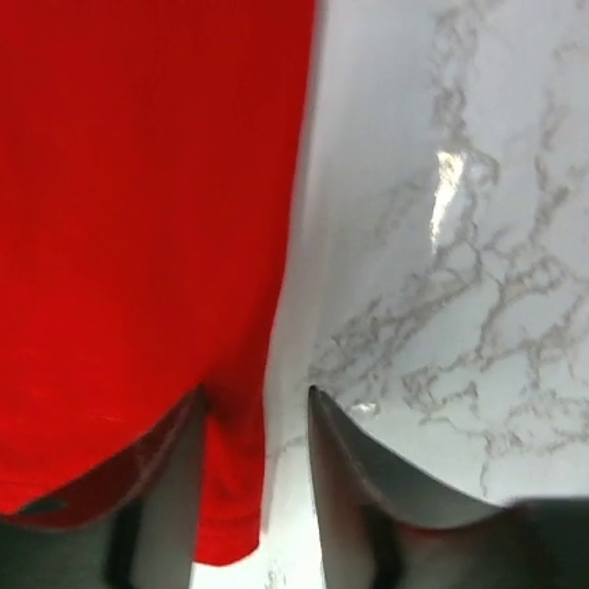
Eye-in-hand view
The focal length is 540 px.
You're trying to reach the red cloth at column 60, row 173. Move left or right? With the gripper as reference, the red cloth sits to the left.
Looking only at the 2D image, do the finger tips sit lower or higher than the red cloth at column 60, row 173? The finger tips are lower in the 2D image.
